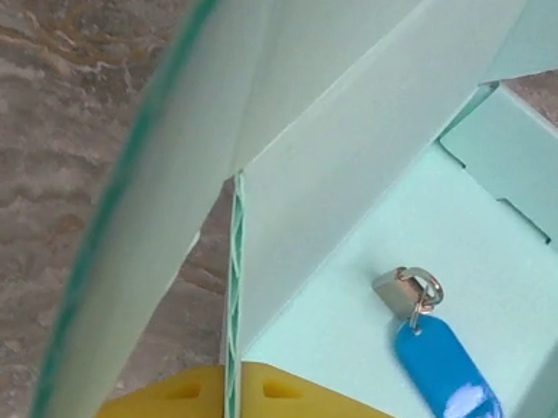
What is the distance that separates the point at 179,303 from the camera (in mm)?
204

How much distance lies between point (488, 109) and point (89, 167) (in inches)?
6.01

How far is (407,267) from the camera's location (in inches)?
8.76

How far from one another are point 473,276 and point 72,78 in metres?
0.178

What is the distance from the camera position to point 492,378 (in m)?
0.217

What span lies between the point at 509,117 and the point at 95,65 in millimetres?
163

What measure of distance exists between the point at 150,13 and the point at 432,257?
0.155 metres

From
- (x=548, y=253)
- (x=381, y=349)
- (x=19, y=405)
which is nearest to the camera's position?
(x=19, y=405)

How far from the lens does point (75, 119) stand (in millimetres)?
216

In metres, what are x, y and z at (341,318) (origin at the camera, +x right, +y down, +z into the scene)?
(0.022, 0.040, 0.210)

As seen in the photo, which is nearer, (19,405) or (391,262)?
(19,405)

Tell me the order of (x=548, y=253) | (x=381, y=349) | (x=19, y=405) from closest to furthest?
(x=19, y=405) < (x=381, y=349) < (x=548, y=253)

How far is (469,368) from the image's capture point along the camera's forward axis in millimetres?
208

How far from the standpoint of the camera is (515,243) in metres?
0.237

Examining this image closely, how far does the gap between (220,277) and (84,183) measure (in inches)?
2.49

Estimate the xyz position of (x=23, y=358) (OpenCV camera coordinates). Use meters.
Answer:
(-0.087, 0.051, 0.185)

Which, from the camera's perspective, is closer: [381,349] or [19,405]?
[19,405]

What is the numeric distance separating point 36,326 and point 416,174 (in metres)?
0.157

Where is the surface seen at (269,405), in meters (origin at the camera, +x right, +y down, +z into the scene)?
(-0.001, 0.026, 0.075)

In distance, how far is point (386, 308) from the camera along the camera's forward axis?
21.6cm

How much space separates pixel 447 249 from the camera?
9.03 inches

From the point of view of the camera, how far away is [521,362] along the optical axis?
0.222 m

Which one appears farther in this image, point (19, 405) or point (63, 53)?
point (63, 53)
